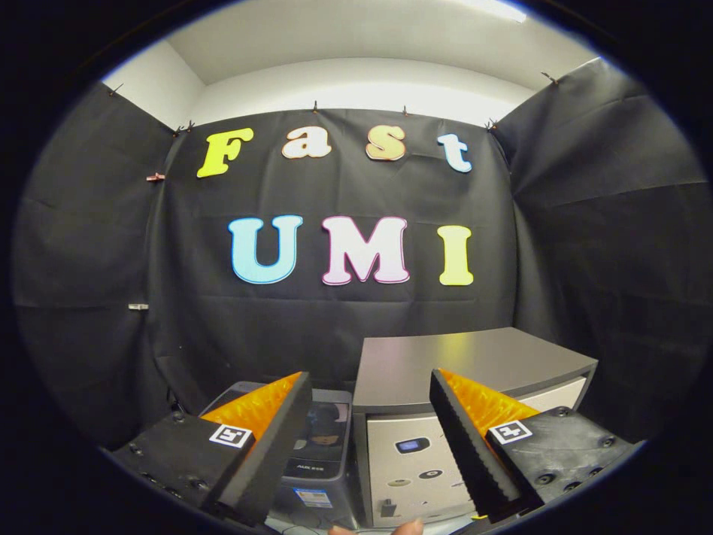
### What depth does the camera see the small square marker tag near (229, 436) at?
2.3 inches.

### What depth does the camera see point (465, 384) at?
4.5 inches.

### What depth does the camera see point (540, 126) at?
24.0 inches.

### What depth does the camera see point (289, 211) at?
38.7 inches.

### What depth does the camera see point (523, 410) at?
2.9 inches.

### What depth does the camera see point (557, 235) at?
27.2 inches.

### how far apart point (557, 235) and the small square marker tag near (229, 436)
41.0 inches.

